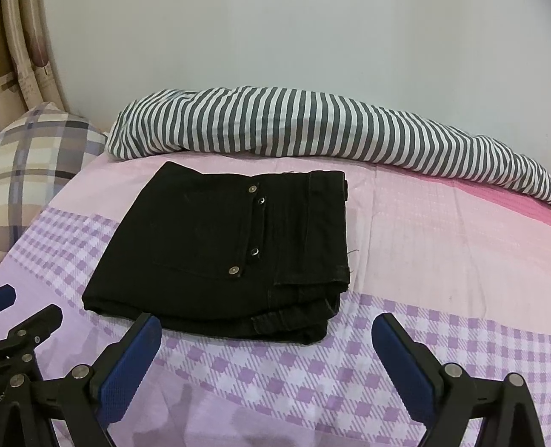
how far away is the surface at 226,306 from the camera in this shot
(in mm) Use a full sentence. The distance from the camera to the surface at 226,306 is 198 millimeters.
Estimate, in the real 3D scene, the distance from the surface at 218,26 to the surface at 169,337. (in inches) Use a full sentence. In the real scene, the surface at 218,26 and the surface at 169,337 are separated by 22.8 inches, point to point.
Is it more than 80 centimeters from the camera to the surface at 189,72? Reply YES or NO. NO
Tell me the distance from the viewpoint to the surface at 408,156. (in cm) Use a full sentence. The surface at 408,156 lies at roughly 36.8 centimeters from the camera.
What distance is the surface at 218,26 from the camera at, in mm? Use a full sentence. The distance from the camera to the surface at 218,26 is 439 millimeters.
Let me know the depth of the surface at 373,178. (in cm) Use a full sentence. The distance between the lens and the surface at 373,178 is 38.3 centimeters.
